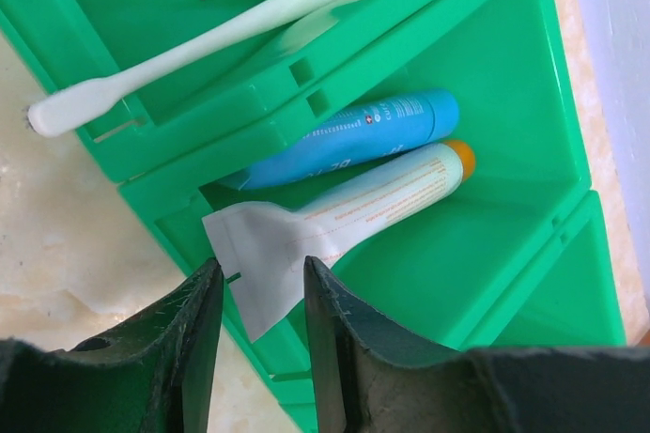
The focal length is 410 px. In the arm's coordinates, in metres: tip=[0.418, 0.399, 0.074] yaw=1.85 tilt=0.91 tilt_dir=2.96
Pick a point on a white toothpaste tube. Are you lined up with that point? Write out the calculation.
White toothpaste tube: pixel (264, 236)
Spot straight below the gripper: (263, 266)
Error right in the image ≈ -0.003 m
Error up in the image ≈ 0.012 m
Image right, in the arm's axes = (cos(yaw), sin(yaw)) = (cos(1.85), sin(1.85)) = (-0.276, 0.961)
Image up, in the arm's axes = (-sin(yaw), cos(yaw)) = (-0.961, -0.276)
Move = error right * image right + error up * image up = -0.003 * (-0.276, 0.961) + 0.012 * (-0.961, -0.276) = (-0.011, -0.006) m
New position = tip + move = (0.418, 0.399) + (-0.011, -0.006) = (0.407, 0.393) m
Distance to move = sqrt((-0.011)^2 + (-0.006)^2) = 0.013 m
Lined up (within 0.02 m)? 0.013 < 0.02, so yes
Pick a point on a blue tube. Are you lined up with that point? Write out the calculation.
Blue tube: pixel (375, 130)
Spot straight below the gripper: (263, 266)
Error right in the image ≈ 0.064 m
Error up in the image ≈ 0.054 m
Image right, in the arm's axes = (cos(yaw), sin(yaw)) = (cos(1.85), sin(1.85)) = (-0.276, 0.961)
Image up, in the arm's axes = (-sin(yaw), cos(yaw)) = (-0.961, -0.276)
Move = error right * image right + error up * image up = 0.064 * (-0.276, 0.961) + 0.054 * (-0.961, -0.276) = (-0.070, 0.047) m
New position = tip + move = (0.418, 0.399) + (-0.070, 0.047) = (0.348, 0.446) m
Distance to move = sqrt((-0.070)^2 + 0.047^2) = 0.084 m
Lined up (within 0.02 m)? 0.084 >= 0.02, so no
